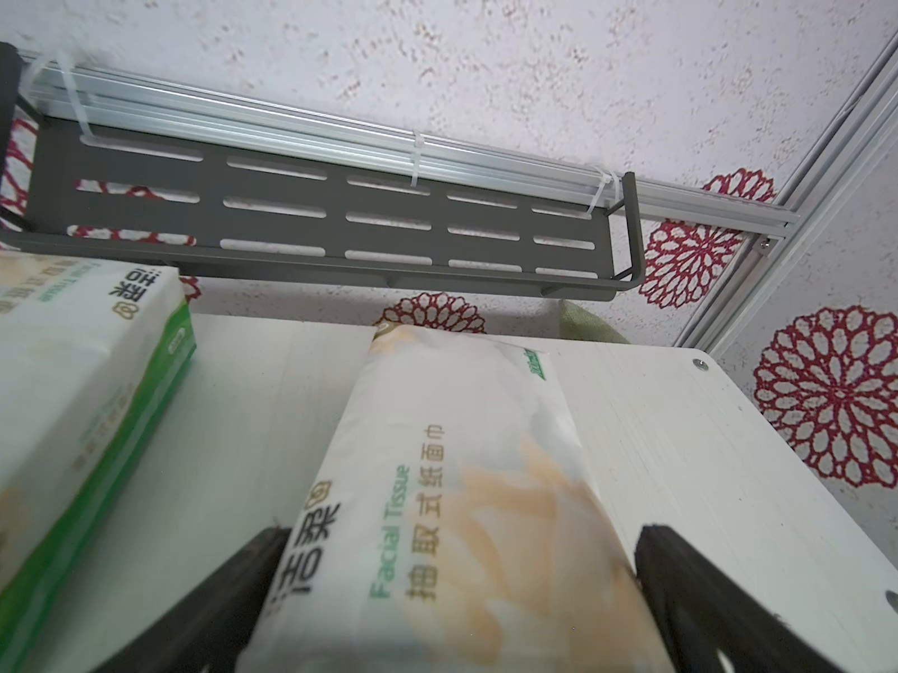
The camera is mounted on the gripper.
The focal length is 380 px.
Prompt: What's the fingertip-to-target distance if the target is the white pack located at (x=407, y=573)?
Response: Something like 34 millimetres.

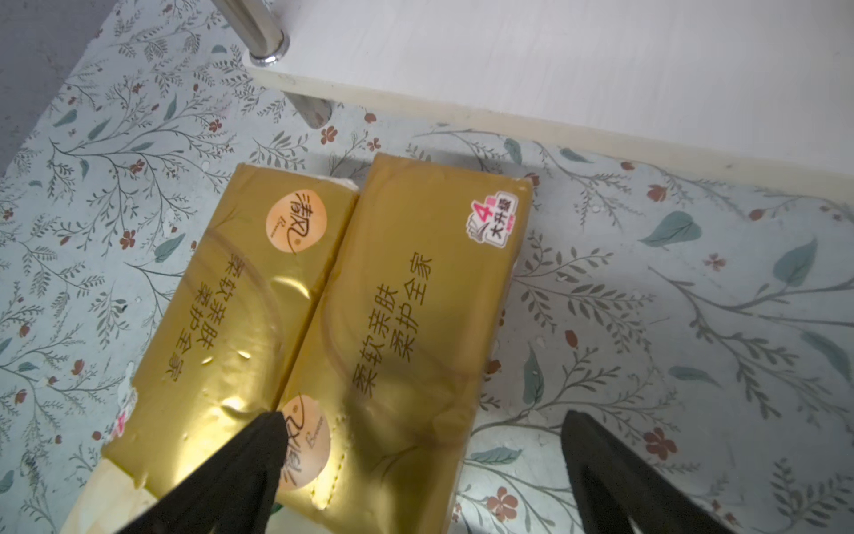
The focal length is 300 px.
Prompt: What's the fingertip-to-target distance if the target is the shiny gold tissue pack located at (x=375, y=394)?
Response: Something like 31 millimetres.

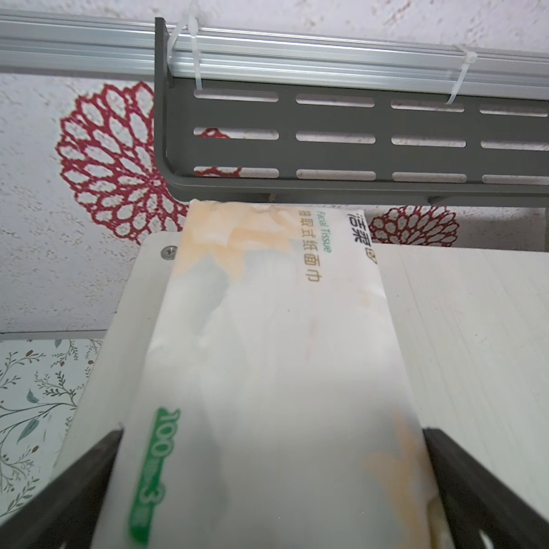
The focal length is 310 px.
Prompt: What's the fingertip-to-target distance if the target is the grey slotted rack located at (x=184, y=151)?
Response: Something like 233 millimetres.

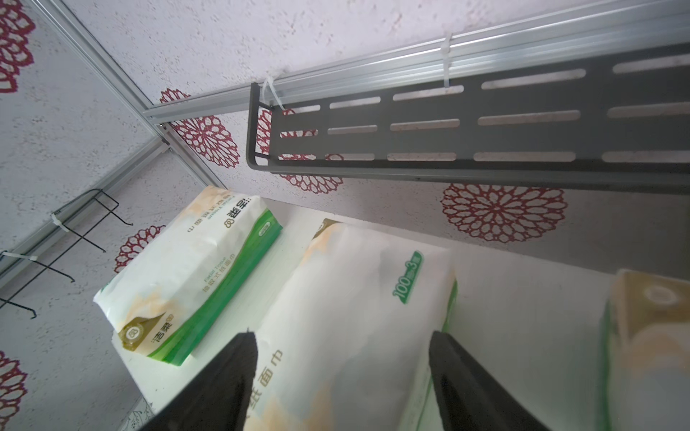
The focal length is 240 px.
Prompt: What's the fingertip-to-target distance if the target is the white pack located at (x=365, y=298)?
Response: Something like 28 millimetres.

